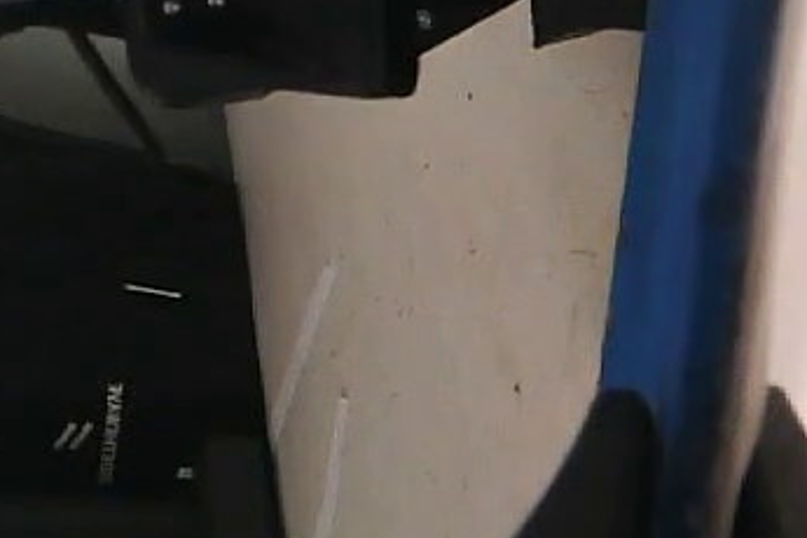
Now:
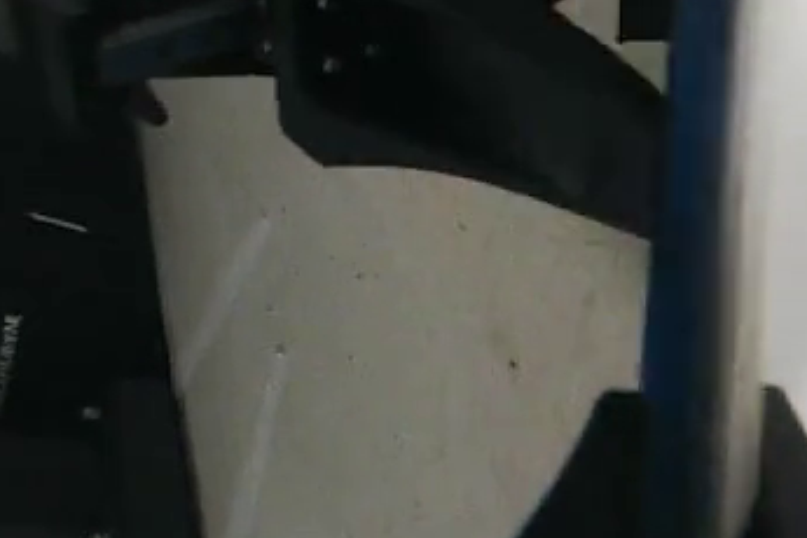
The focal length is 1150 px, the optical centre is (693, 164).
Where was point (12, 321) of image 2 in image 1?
[115, 390]
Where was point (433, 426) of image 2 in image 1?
[458, 459]
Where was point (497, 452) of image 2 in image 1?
[507, 481]
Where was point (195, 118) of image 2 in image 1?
[276, 178]
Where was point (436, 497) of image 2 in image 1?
[461, 532]
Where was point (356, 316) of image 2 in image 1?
[397, 355]
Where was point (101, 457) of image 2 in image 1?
[196, 517]
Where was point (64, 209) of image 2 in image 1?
[163, 279]
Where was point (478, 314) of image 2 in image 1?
[489, 339]
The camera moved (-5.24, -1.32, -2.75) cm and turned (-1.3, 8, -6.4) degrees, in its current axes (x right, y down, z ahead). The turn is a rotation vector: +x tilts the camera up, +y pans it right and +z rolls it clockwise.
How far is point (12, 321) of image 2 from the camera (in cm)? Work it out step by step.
Same point in image 1: (115, 390)
Lens distortion: too large to triangulate
Estimated depth ≈ 60.3 cm
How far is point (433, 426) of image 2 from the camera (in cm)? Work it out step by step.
Same point in image 1: (458, 459)
Lens distortion: small
Without the rotation = (458, 459) rotated by (1.3, -8, 6.4) degrees = (255, 405)
Disparity in x = 255 - 433 = -178 px
Pixels from centre = 255 - 693 = -438 px
Depth = (focal length · move right - pixels from centre · move ahead) / disparity = (1150 · (-5.24) - (-438) · (-2.75)) / (-178) = (-6026 - 1204.5) / (-178) = -7230.5 / (-178) = 40.6 cm
